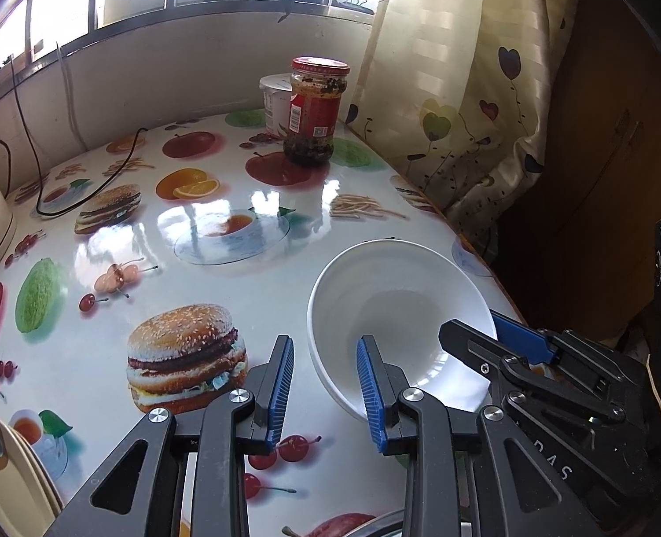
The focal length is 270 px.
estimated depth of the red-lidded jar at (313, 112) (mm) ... 269
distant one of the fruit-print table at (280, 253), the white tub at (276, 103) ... white tub
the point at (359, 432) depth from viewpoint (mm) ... 156
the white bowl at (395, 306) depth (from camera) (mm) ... 159
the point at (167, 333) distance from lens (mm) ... 170
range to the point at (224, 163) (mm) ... 308
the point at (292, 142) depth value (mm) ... 307
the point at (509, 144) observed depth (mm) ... 425
